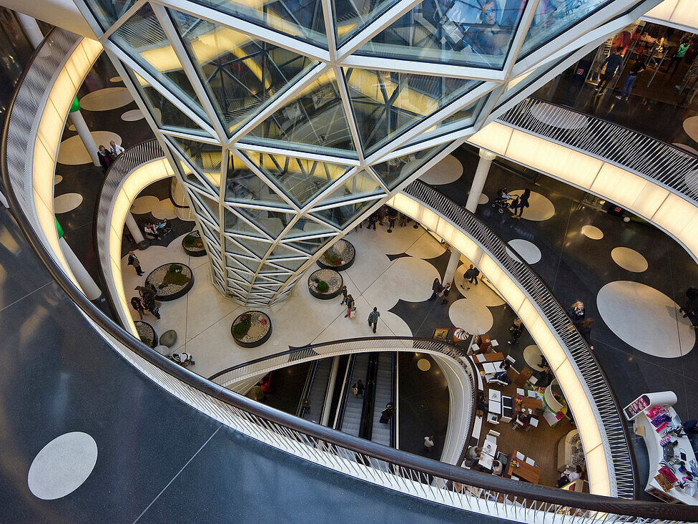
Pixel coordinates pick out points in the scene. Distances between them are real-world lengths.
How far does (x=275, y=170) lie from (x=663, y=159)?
12.2 meters

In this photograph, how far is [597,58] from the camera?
1883 cm

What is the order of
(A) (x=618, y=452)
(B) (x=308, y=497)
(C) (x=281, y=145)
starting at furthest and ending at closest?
(A) (x=618, y=452), (C) (x=281, y=145), (B) (x=308, y=497)

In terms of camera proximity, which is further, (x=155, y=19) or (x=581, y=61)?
(x=581, y=61)

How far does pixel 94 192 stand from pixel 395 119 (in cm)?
1752

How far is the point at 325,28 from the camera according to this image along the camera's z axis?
20.1 ft

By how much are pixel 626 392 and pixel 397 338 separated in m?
8.65

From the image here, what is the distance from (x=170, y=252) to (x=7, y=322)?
50.7ft

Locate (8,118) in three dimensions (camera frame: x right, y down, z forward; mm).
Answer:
(-8202, -3464, 10283)

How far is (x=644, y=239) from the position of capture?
19.6 meters

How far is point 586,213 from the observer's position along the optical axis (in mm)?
20997

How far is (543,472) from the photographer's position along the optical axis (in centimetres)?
1690

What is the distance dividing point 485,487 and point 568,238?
58.9 feet

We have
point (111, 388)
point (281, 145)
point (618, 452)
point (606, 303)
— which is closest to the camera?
point (111, 388)

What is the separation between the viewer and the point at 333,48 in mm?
6277

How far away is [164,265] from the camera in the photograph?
2160 cm

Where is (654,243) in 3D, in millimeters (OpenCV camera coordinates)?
(14468, -901, 19374)

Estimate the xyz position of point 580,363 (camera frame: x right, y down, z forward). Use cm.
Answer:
(801, 350, 1420)

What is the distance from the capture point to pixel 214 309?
67.2ft

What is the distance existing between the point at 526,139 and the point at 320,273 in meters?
11.8

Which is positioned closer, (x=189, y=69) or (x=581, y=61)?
(x=189, y=69)

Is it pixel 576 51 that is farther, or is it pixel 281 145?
pixel 281 145

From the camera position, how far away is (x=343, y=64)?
6535 millimetres
